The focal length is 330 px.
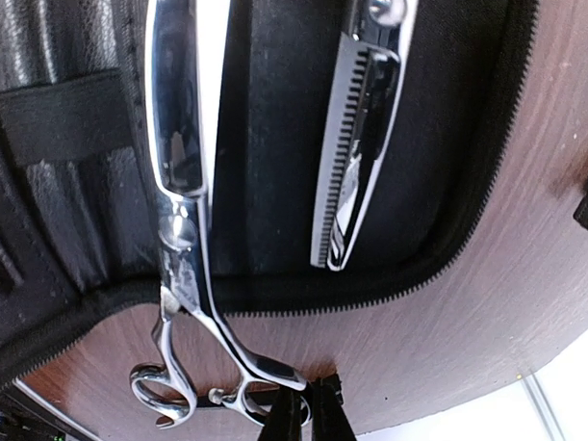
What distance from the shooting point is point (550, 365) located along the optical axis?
45.5 cm

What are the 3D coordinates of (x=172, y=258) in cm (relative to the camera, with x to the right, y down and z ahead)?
(-2.4, 0.7, 6.1)

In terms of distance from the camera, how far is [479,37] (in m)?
0.061

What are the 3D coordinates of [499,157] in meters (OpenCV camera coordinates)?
(0.058, -0.018, 0.078)

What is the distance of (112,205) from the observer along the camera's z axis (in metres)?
0.071

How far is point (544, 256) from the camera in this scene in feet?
0.482

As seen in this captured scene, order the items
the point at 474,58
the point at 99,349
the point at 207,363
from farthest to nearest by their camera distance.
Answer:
the point at 207,363 → the point at 99,349 → the point at 474,58

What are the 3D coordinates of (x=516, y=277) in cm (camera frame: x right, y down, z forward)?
(12.6, 3.3, 15.4)

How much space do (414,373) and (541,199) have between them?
171mm

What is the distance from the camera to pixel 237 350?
0.076 meters

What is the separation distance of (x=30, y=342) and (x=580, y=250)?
288mm

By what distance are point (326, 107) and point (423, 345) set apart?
0.173 metres

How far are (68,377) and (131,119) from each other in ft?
0.583

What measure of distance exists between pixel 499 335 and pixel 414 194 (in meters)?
0.211

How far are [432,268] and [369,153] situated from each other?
0.053 m

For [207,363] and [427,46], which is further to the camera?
[207,363]

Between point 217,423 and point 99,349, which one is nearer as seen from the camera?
point 99,349

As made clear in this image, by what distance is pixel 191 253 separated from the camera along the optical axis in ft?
0.198

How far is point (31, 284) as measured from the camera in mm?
71

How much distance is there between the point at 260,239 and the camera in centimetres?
9.0

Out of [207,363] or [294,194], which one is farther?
[207,363]

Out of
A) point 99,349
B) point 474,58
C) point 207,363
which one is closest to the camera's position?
point 474,58

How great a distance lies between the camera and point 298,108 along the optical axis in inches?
2.66
